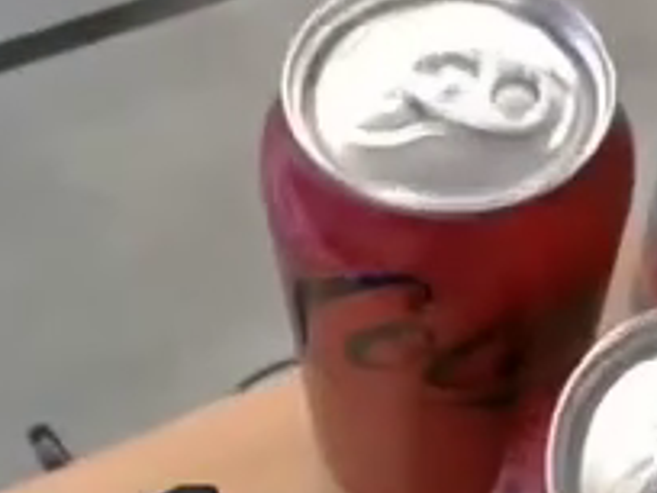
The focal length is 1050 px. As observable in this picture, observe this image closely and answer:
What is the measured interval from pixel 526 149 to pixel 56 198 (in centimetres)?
155.2

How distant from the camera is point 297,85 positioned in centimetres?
17.5

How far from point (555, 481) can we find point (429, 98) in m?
0.071

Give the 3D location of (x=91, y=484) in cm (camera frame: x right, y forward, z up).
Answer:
(-5.9, 26.6, -6.0)

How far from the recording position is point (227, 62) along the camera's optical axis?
1804mm

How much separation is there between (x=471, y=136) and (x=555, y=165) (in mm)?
14

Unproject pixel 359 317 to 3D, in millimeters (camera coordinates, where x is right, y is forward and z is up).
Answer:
(6, 177, -12)

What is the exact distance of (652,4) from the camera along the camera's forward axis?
6.028 ft

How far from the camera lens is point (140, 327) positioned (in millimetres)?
1501

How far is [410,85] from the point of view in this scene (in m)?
0.171

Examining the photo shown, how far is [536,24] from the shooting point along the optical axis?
0.177 meters

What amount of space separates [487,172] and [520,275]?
0.057ft

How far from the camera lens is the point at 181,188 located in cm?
164.9

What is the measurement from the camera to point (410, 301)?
16.8cm

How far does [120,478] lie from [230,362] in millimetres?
1195

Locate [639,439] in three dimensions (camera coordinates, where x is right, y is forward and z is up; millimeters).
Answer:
(39, 125, -24)

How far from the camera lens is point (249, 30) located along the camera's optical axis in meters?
1.849
